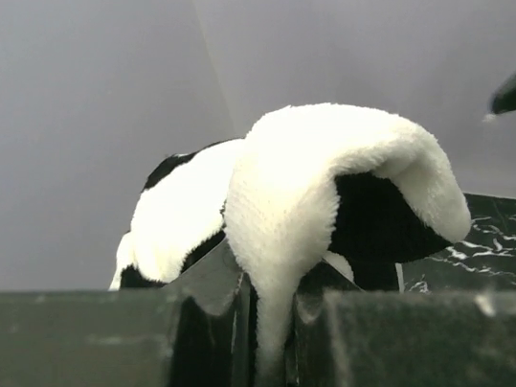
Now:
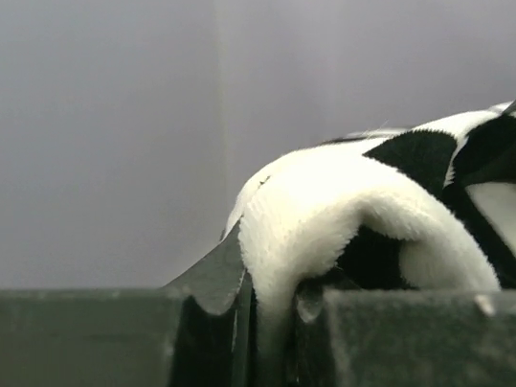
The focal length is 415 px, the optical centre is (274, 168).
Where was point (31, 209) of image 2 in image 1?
[12, 154]
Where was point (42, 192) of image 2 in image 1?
[19, 133]
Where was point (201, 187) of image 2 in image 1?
[204, 96]
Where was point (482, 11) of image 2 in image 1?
out of view
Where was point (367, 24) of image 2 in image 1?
out of view
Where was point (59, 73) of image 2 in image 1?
out of view
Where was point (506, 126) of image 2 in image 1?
moved
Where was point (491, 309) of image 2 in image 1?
on the gripper
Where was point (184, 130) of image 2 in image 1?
[168, 35]
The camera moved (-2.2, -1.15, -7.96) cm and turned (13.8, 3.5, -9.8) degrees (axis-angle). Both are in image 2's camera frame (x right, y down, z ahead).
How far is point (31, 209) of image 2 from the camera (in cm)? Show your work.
Same point in image 1: (12, 154)
Lens distortion: small
Corrected for the turn = (12, 154) rotated by (-13.8, -3.5, 9.8) degrees = (-29, 207)
Shift in x = -29 - 31 = -60 px
Pixels from centre = -29 - 274 = -303 px
Depth = (focal length * move right - pixels from centre * move ahead) / shift = (415 * (-2.2) - (-303) * (-7.96)) / (-60) = (-913 - 2411.88) / (-60) = -3324.88 / (-60) = 55.4 cm
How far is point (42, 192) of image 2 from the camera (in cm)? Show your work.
Same point in image 1: (19, 133)
Lens distortion: small
Corrected for the turn = (19, 133) rotated by (-13.8, -3.5, 9.8) degrees = (-15, 187)
Shift in x = -15 - 42 = -57 px
Pixels from centre = -15 - 274 = -289 px
Depth = (focal length * move right - pixels from centre * move ahead) / shift = (415 * (-2.2) - (-289) * (-7.96)) / (-57) = (-913 - 2300.44) / (-57) = -3213.44 / (-57) = 56.4 cm
